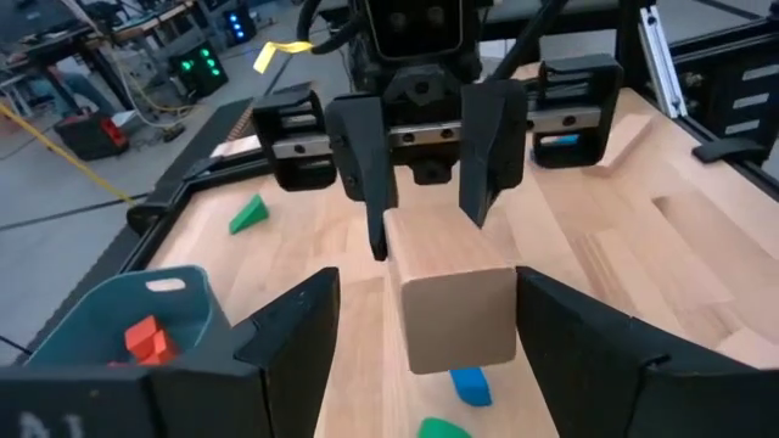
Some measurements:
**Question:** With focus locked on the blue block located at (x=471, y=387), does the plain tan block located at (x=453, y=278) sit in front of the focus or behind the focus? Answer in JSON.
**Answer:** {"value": "in front of the focus"}

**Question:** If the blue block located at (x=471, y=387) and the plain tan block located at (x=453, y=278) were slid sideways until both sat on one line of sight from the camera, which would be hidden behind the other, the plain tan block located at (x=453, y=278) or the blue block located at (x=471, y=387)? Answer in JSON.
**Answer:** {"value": "the blue block"}

